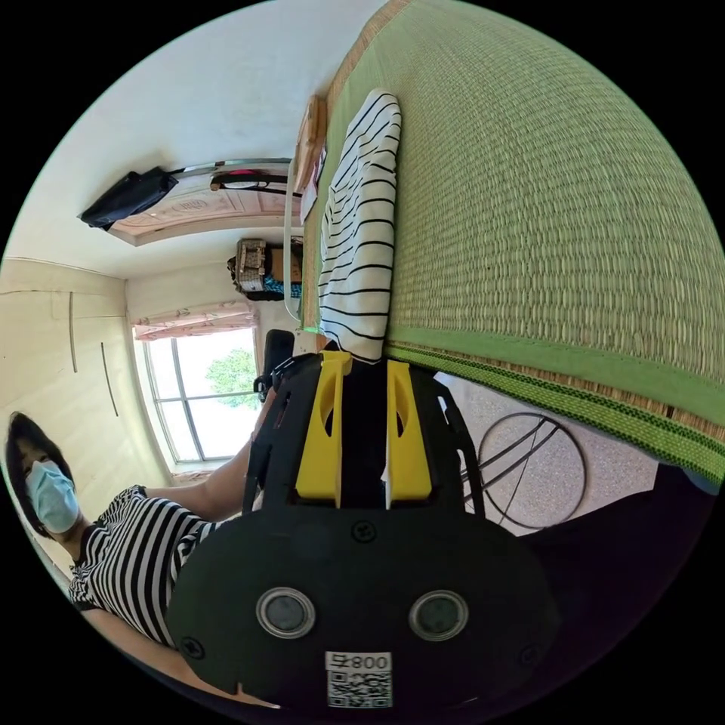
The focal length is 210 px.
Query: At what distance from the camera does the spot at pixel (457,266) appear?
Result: 13.5 cm.
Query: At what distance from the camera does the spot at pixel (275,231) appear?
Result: 173.6 cm.
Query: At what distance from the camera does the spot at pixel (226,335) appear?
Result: 255.3 cm.
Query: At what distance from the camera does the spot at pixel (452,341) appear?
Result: 14.5 cm.
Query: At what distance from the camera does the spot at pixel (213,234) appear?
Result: 146.7 cm.
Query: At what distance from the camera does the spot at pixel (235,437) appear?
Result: 306.9 cm.
